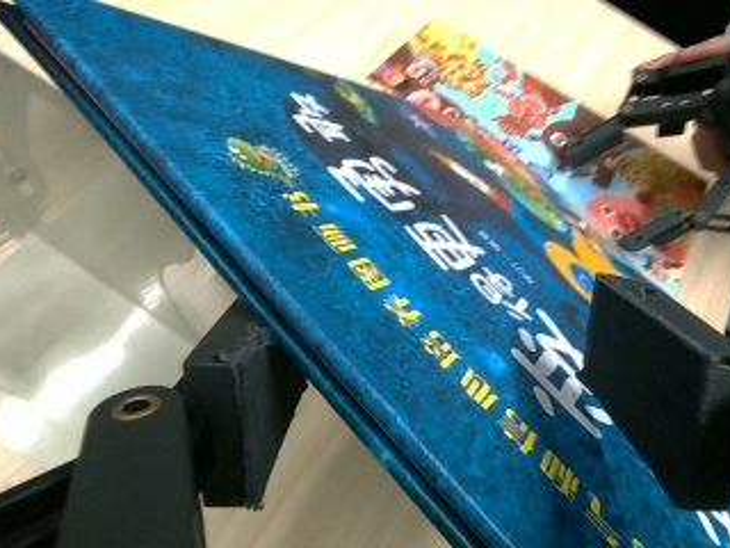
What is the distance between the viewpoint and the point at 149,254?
199 millimetres

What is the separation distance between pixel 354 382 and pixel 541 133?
33.5 cm

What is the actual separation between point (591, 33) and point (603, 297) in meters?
0.498

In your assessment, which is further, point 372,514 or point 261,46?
point 261,46

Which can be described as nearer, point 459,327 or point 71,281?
point 459,327

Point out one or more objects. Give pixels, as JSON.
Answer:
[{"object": "blue book", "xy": [400, 263]}]

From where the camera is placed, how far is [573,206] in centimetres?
32.3

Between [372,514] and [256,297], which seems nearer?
[256,297]

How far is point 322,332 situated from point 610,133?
1.010ft

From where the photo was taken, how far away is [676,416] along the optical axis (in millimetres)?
72

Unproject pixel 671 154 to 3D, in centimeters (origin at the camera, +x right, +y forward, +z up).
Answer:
(26.4, 40.4, 10.3)

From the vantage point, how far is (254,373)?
0.240 feet

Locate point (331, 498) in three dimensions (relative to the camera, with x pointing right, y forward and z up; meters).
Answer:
(-0.016, 0.253, -0.114)

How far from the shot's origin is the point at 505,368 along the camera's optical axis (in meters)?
0.099

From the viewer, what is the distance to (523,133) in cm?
35.3

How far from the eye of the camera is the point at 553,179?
33.6 cm

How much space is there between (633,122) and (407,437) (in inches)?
12.61

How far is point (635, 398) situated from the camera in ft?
0.271
